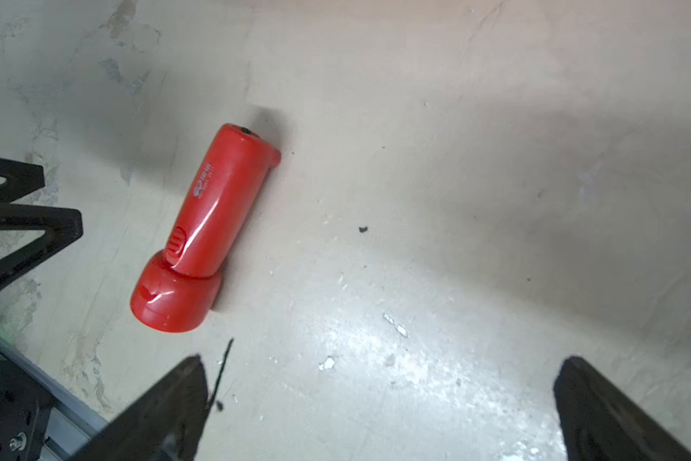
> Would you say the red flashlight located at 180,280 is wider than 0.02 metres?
yes
